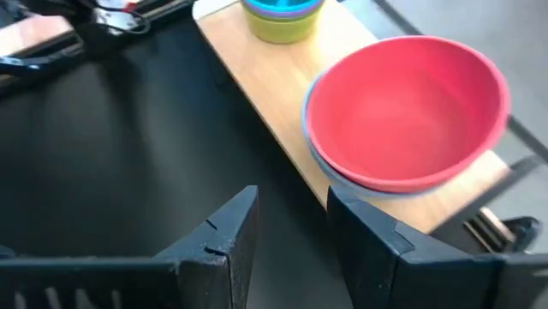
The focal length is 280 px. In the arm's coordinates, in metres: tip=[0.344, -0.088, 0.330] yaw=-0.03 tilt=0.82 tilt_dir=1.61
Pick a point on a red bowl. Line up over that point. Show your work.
Red bowl: pixel (407, 106)
Spot straight below the gripper: (297, 268)
Gap right in the picture ≈ 0.113 m
Gap up in the picture ≈ 0.133 m
Picture right, in the arm's axes = (cos(yaw), sin(yaw)) = (cos(-0.03), sin(-0.03)) = (1.000, -0.030)
Picture up, in the arm's axes = (-sin(yaw), cos(yaw)) = (0.030, 1.000)
Move = gap right · picture right + gap up · picture up = 0.113 · (1.000, -0.030) + 0.133 · (0.030, 1.000) = (0.117, 0.130) m
Target = tip + move = (0.344, -0.088) + (0.117, 0.130) = (0.461, 0.042) m
Length of the move = √(0.117² + 0.130²) = 0.175 m
Lined up to begin with (within 0.02 m)? 0.175 ≥ 0.02, so no
